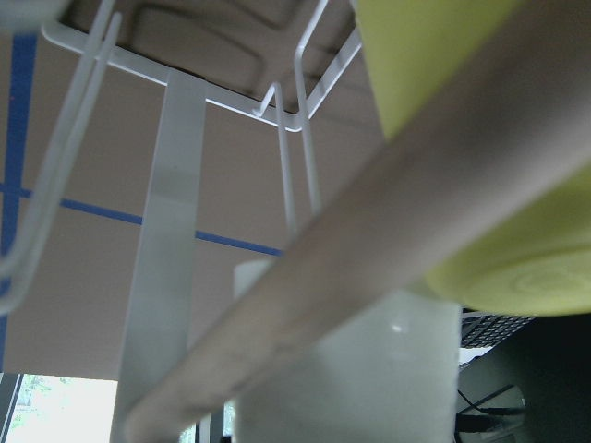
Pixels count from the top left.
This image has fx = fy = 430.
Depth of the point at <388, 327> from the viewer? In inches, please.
The depth is 3.7 in.
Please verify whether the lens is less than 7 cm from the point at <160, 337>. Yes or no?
no
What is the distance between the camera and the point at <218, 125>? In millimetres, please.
About 251 mm from the camera.
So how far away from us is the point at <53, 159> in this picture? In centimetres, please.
Roughly 9.6 cm from the viewpoint.
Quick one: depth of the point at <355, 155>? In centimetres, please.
Maybe 28.1 cm.
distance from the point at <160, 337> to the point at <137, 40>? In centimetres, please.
Around 14.6 cm.
